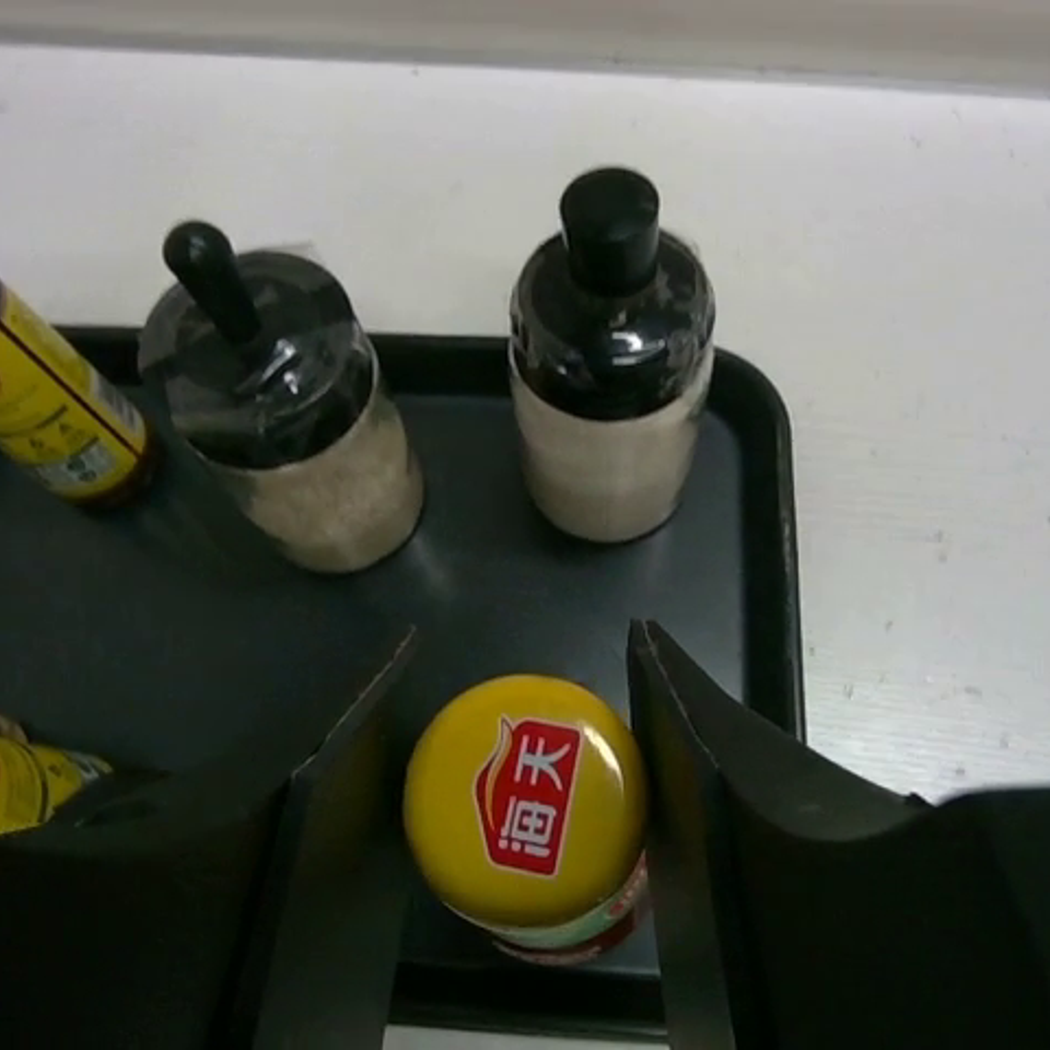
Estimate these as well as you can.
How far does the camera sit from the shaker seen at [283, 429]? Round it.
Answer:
Approximately 0.24 meters
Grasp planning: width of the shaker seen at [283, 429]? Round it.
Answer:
Approximately 0.06 meters
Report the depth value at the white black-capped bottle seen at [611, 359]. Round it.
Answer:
Approximately 0.23 meters
